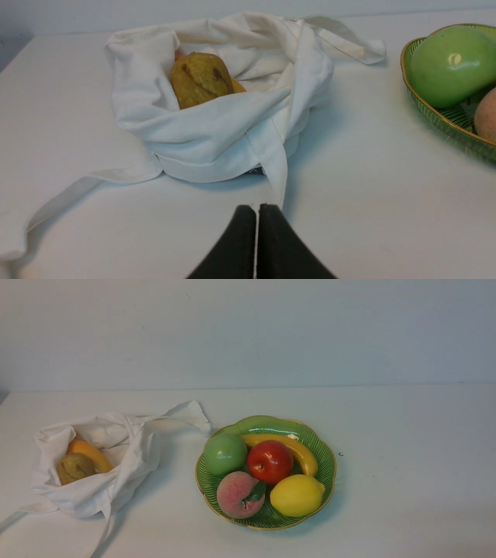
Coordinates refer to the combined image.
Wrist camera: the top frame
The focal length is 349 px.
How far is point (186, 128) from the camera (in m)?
0.254
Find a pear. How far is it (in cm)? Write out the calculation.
Location: (200, 79)
Edges: (172, 86), (226, 68)
Size in the image = sqrt((226 - 172)^2 + (86 - 68)^2) = 57 px
True size: about 4.8 cm
Distance from the camera = focal length * true size / size in the image = 349 * 4.8 / 57 = 29.4 cm
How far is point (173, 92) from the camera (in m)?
0.284
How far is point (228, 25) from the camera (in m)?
0.376
